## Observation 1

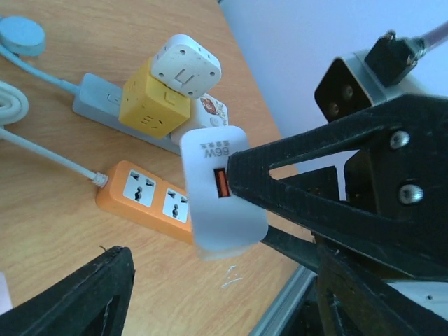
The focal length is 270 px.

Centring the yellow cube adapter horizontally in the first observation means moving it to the right.
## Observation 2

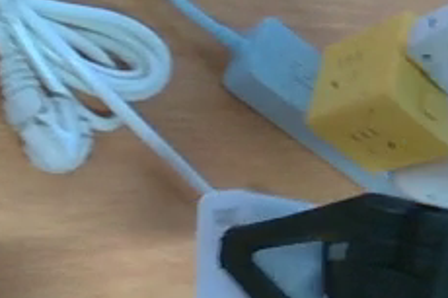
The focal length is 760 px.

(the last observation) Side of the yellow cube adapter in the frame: right.
